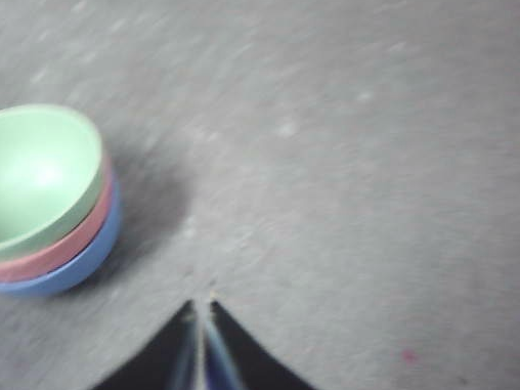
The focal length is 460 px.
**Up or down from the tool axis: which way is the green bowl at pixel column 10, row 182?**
Down.

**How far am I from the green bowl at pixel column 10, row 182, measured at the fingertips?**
Approx. 34cm.

